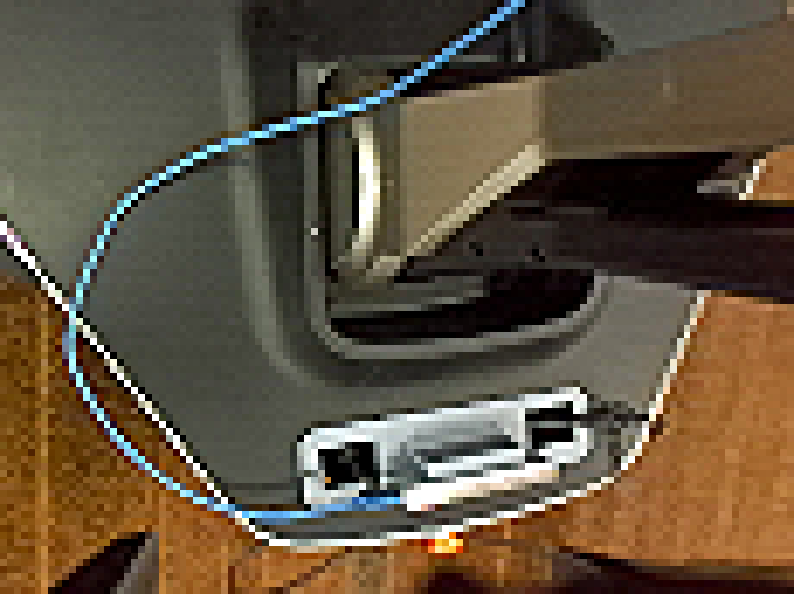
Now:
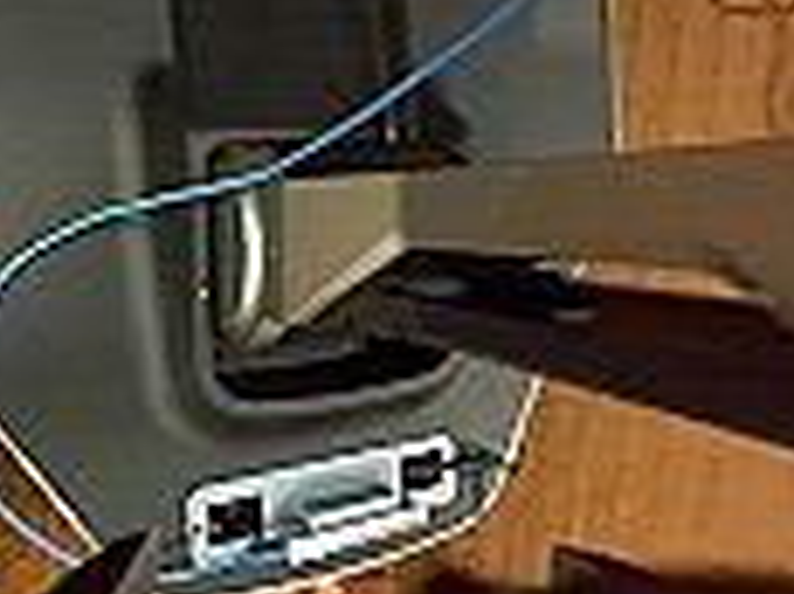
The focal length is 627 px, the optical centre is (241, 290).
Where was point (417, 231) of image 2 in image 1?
[562, 139]
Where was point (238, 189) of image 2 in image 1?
[355, 113]
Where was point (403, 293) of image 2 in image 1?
[542, 215]
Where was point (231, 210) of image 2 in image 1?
[344, 140]
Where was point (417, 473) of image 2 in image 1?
[547, 425]
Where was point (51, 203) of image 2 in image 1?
[159, 142]
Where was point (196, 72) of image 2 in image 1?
[306, 0]
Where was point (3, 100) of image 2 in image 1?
[112, 36]
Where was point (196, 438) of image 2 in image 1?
[308, 381]
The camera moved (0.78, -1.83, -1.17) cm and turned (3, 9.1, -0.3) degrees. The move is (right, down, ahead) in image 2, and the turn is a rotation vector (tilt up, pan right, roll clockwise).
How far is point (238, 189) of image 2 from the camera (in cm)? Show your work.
Same point in image 1: (355, 113)
Lens distortion: small
With the camera's turn undone = (355, 113) rotated by (-3, -9.1, 0.3) degrees = (254, 151)
Shift in y = 151 - 189 = -38 px
Pixels from centre = 151 - 290 = -139 px
Depth = (focal length * move down - pixels from centre * move ahead) / shift = (627 * (-1.83) - (-139) * (-1.17)) / (-38) = (-1147.41 - 162.63) / (-38) = -1310.04 / (-38) = 34.5 cm
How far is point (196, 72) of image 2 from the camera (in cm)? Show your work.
Same point in image 1: (306, 0)
Lens distortion: small
With the camera's turn undone = (306, 0) rotated by (-3, -9.1, 0.3) degrees = (207, 40)
Shift in y = 40 - 72 = -32 px
Pixels from centre = 40 - 290 = -250 px
Depth = (focal length * move down - pixels from centre * move ahead) / shift = (627 * (-1.83) - (-250) * (-1.17)) / (-32) = (-1147.41 - 292.5) / (-32) = -1439.91 / (-32) = 45.0 cm
